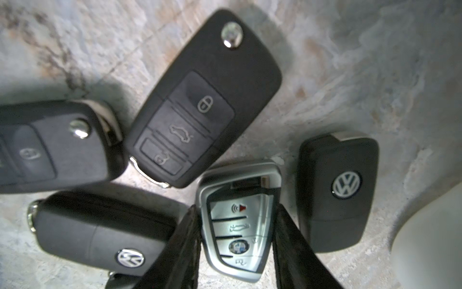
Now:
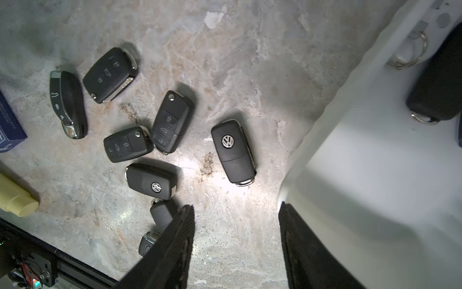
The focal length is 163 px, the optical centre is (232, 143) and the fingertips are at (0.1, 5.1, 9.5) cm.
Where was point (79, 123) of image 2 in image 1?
out of view
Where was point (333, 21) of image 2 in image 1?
out of view
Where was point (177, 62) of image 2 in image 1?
out of view
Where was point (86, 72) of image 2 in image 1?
out of view
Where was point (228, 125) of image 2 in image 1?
[362, 151]
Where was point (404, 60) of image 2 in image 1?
out of view
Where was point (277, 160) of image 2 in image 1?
[384, 209]
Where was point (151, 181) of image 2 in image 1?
[119, 246]
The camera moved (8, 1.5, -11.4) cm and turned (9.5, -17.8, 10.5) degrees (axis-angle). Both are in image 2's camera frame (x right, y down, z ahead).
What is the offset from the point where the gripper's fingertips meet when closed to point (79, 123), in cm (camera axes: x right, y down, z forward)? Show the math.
Same point in image 1: out of view, so can't triangulate
Depth by eye ~ 20.2 cm
Right of the camera ~ -19.1 cm
Down from the camera ~ -2.3 cm
From the fingertips = (right, down, depth) - fingertips = (-19.1, -2.3, 20.2) - (0.1, 5.1, 9.5) = (-19.2, -7.4, 10.7) cm
Between the fingers? no
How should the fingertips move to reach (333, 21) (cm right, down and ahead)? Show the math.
Same point in image 1: out of view, so can't triangulate
Depth by eye ~ 14.5 cm
Right of the camera ~ 9.0 cm
Down from the camera ~ -10.2 cm
From the fingertips = (right, down, depth) - fingertips = (9.0, -10.2, 14.5) - (0.1, 5.1, 9.5) = (8.9, -15.3, 5.0) cm
Between the fingers? no
